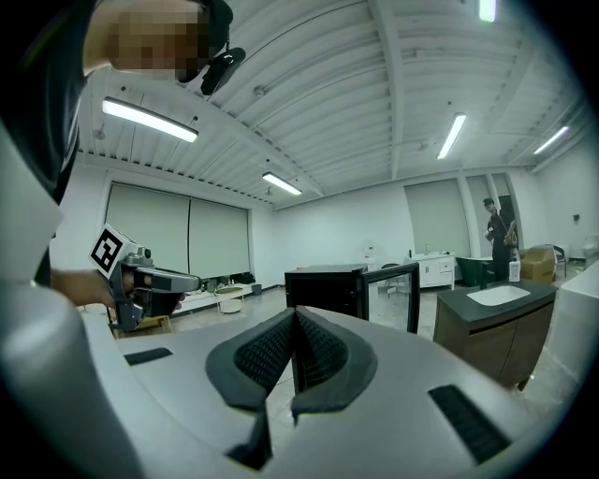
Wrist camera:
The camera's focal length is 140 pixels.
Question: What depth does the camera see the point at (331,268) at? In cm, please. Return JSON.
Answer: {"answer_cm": 76.3}

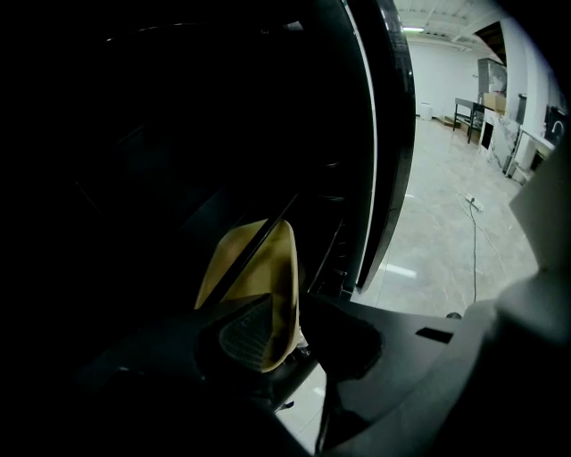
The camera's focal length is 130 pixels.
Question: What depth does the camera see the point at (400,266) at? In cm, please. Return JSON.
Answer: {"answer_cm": 60.4}

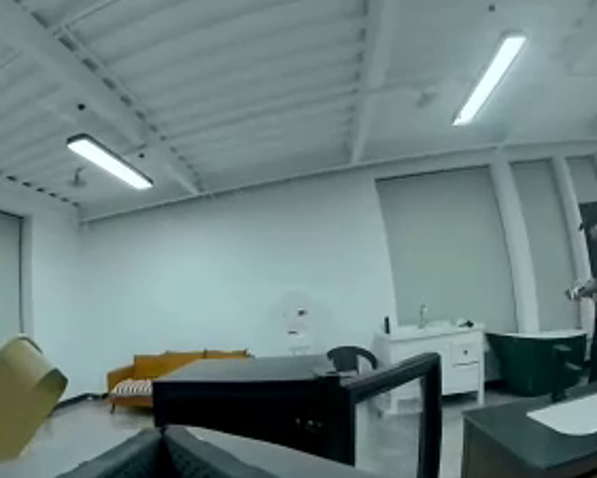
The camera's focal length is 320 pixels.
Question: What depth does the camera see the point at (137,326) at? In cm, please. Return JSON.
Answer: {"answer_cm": 368.3}

